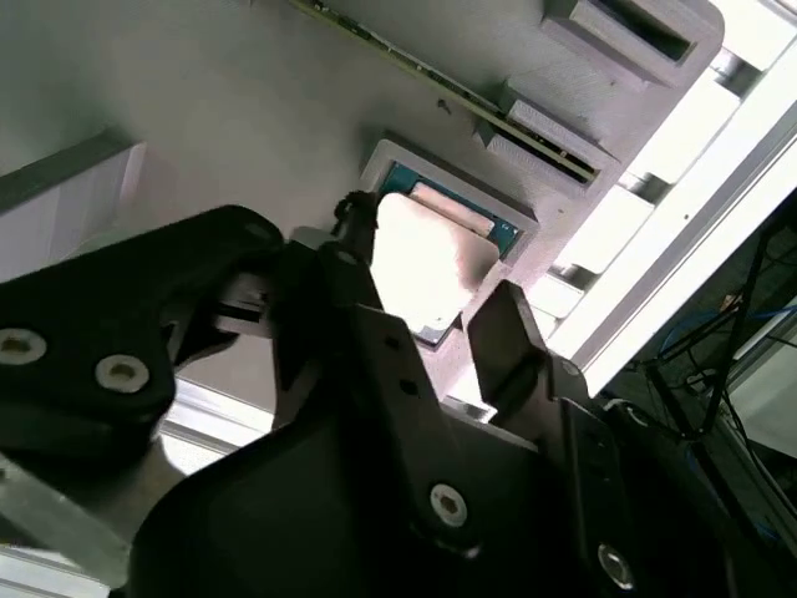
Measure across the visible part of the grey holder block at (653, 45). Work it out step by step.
True span ≈ 3.7 cm
Edges: (567, 45), (716, 45)
Span in pixels = 716 − 567 = 149 px
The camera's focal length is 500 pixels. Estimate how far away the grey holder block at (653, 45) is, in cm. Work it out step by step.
Depth = focal length × true span ÷ span in pixels = 500 × 3.7 ÷ 149 = 12.4 cm
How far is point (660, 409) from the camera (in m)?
1.116
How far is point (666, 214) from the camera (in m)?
0.173
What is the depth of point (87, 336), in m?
0.069
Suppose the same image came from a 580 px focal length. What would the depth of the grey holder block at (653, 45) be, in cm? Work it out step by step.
Depth = focal length × true span ÷ span in pixels = 580 × 3.7 ÷ 149 = 14.4 cm
